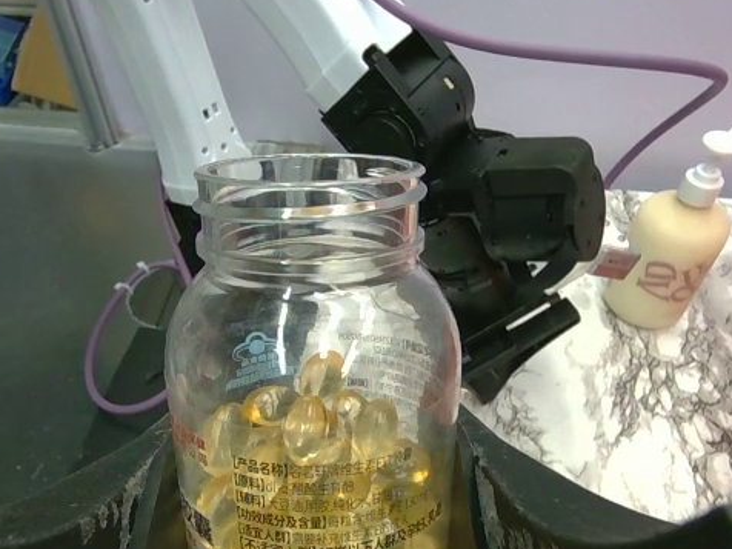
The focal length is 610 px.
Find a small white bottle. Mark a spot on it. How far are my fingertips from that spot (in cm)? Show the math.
Where the fingertips would meet: at (323, 407), depth ≈ 14.9 cm
Small white bottle: at (680, 228), depth ≈ 50.7 cm
Ahead = object depth − fingertip depth = 50.7 − 14.9 = 35.8 cm
Right of the fingertips ≈ 28.7 cm
Down from the fingertips ≈ -10.4 cm
Total distance = √(ahead² + right² + down²) = √(35.8² + 28.7² + (-10.4)²) = 47.0 cm
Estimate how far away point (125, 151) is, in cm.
80.1
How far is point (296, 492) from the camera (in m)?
0.087
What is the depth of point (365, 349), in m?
0.087
